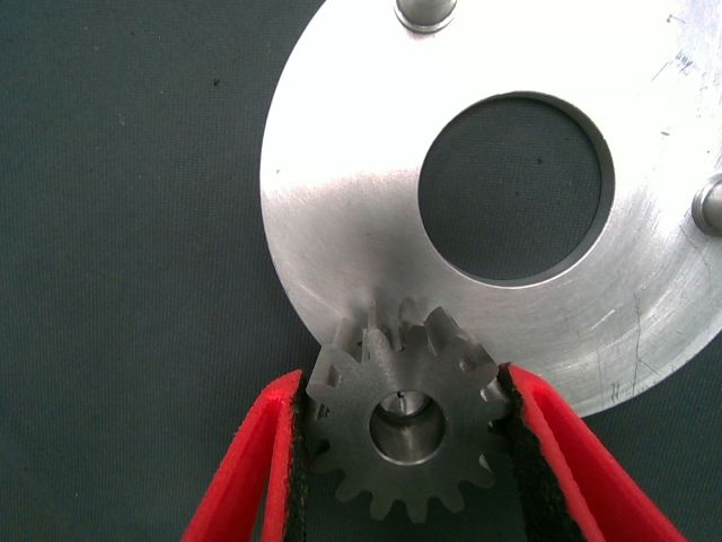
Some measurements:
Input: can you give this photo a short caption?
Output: gripper holding a gear by a metal plate
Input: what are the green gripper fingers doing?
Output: the fingers are actually red and black, and they're on either side of a metal gear.
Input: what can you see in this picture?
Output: a toothed gear, a round metal plate with pins, gripper fingers, a dark surface
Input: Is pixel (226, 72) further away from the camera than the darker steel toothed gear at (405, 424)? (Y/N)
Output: Y
